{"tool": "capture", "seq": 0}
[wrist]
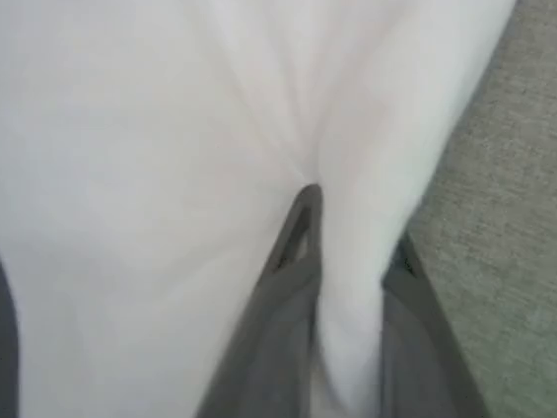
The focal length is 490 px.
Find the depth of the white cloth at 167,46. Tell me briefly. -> The scene depth at the white cloth at 167,46 is 11.9cm.
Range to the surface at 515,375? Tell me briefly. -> The surface at 515,375 appears at a camera distance of 9.7cm.
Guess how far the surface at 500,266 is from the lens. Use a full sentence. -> Along the camera's viewing axis, the surface at 500,266 is 9.9cm out.
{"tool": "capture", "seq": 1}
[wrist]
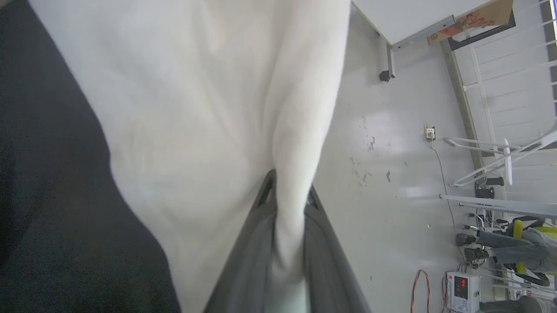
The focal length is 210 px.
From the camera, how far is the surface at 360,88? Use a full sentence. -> Along the camera's viewing axis, the surface at 360,88 is 104.2cm out.
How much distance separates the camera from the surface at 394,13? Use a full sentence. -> The camera sees the surface at 394,13 at a depth of 88.9cm.
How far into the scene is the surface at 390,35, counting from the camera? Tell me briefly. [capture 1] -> The surface at 390,35 appears at a camera distance of 99.1cm.
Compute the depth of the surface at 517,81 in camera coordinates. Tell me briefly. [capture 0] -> The surface at 517,81 appears at a camera distance of 9.8cm.
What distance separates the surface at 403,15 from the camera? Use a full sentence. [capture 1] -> The distance between the camera and the surface at 403,15 comes out to 89.3cm.
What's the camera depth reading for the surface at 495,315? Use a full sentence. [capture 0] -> Relative to the camera, the surface at 495,315 sits at a depth of 9.9cm.
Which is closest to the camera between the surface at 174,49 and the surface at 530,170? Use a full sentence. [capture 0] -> The nearer to the camera, of the surface at 174,49 and the surface at 530,170, is the surface at 530,170.
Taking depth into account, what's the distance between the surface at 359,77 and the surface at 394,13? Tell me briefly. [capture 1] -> The surface at 359,77 and the surface at 394,13 are 28.8cm apart.
